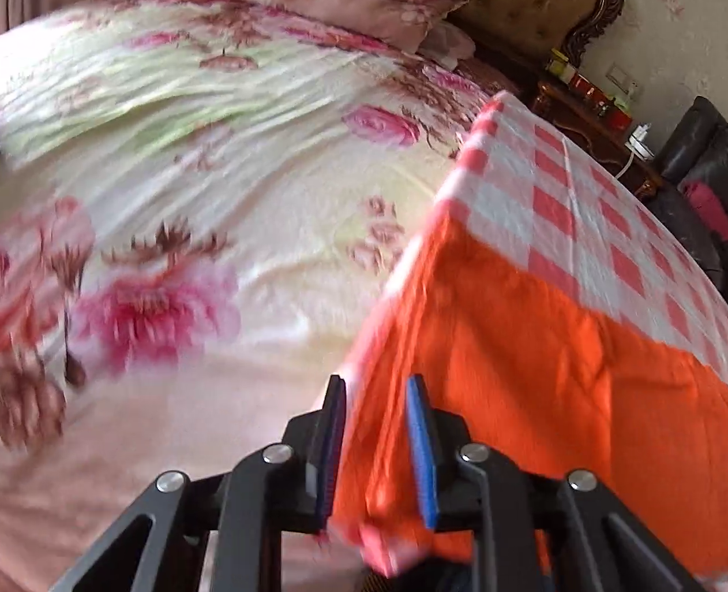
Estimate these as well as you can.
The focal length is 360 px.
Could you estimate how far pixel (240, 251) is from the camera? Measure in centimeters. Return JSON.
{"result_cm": 33.1}
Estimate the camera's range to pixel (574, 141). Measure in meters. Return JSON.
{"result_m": 0.934}
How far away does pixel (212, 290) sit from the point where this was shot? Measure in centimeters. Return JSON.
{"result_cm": 29.9}
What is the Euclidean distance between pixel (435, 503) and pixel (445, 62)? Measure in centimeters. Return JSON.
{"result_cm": 115.5}
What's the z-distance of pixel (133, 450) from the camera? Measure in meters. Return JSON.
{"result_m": 0.203}
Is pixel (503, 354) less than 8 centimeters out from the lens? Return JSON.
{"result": false}
